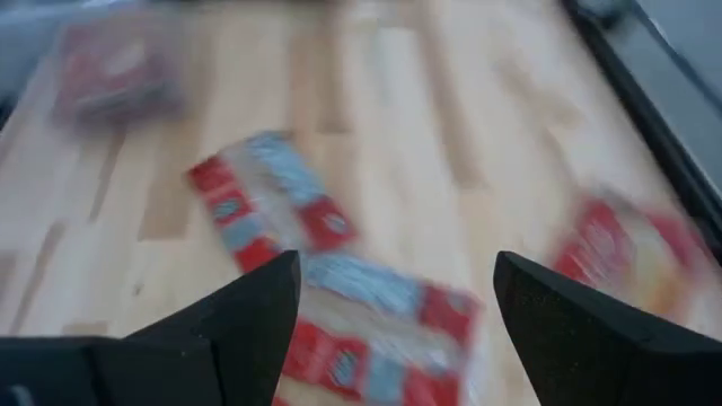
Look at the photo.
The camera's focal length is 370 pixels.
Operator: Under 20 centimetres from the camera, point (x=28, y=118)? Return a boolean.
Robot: false
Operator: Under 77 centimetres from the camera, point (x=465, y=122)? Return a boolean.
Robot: true
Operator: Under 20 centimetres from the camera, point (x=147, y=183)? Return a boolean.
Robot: false
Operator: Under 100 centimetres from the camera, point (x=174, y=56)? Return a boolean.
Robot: true
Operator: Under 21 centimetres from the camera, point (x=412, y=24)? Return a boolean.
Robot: false
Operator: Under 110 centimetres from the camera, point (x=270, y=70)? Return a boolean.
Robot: true
